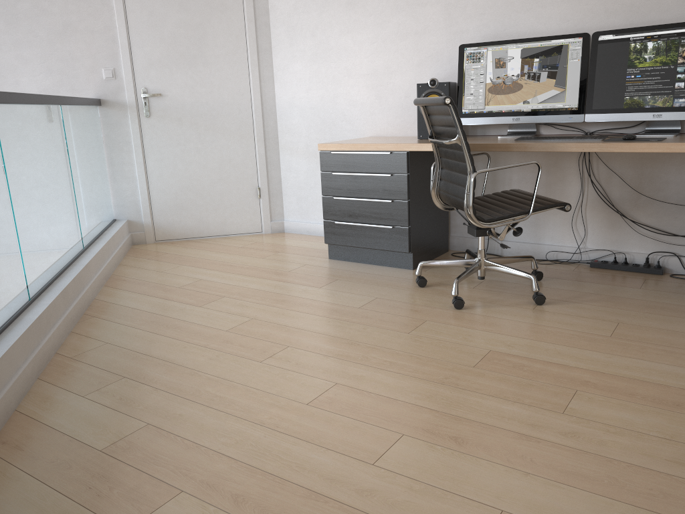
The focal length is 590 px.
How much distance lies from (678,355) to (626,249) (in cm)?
123

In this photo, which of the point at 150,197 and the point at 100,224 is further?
the point at 150,197

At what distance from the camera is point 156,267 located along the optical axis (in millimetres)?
3895

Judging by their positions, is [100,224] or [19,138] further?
[100,224]

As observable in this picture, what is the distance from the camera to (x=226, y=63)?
4.41 metres

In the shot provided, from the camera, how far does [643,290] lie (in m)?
2.99

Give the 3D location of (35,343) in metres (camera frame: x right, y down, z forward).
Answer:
(-1.23, 0.34, 2.37)

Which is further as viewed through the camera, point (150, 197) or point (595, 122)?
point (150, 197)

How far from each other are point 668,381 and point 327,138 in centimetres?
292

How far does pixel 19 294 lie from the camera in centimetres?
249

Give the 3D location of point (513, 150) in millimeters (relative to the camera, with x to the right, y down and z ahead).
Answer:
(863, -535, 2995)

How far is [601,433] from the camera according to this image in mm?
1764

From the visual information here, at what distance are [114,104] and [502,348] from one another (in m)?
3.37

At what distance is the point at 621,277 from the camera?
10.6ft

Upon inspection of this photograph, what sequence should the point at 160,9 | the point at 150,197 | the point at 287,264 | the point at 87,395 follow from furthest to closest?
the point at 150,197 → the point at 160,9 → the point at 287,264 → the point at 87,395

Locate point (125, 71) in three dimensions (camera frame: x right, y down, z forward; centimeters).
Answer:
(-157, -134, 429)

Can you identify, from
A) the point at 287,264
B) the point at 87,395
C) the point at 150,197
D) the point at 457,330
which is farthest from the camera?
the point at 150,197

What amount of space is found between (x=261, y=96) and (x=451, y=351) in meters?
2.86

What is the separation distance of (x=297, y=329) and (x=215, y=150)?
2305 mm

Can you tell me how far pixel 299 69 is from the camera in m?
4.35

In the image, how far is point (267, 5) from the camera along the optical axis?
14.3 feet

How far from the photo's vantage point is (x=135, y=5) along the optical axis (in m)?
4.21

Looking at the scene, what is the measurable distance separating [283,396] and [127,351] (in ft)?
2.80
